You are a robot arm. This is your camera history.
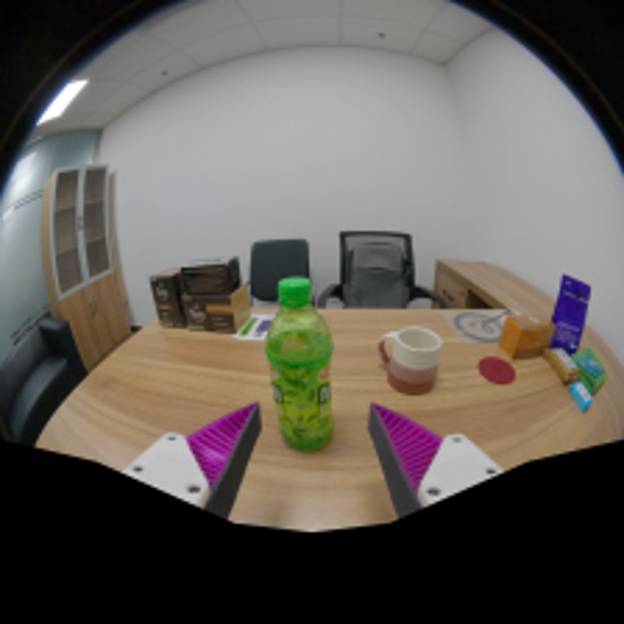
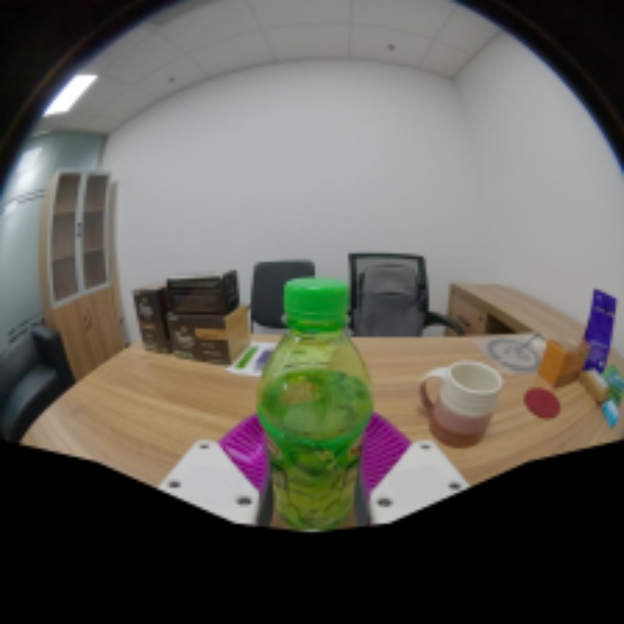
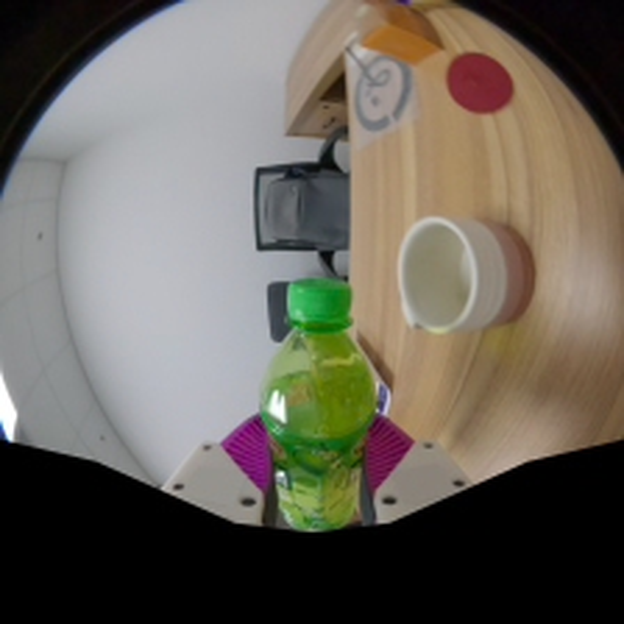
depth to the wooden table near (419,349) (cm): 27.0
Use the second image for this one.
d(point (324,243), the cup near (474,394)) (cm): 141.7
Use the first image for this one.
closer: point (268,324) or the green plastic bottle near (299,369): green plastic bottle near (299,369)
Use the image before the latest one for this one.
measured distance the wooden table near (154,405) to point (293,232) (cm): 138.5
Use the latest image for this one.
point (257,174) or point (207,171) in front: point (257,174)
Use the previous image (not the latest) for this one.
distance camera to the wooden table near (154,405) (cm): 29.7
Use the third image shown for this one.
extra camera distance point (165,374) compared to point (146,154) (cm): 54.6
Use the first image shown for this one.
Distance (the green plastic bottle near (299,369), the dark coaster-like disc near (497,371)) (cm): 38.5
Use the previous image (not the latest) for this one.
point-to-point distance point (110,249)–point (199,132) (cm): 135.4
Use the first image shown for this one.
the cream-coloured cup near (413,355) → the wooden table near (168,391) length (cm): 40.4
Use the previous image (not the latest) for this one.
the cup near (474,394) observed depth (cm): 19.5
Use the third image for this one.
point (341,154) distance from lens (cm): 127.0
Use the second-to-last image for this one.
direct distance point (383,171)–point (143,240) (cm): 195.6
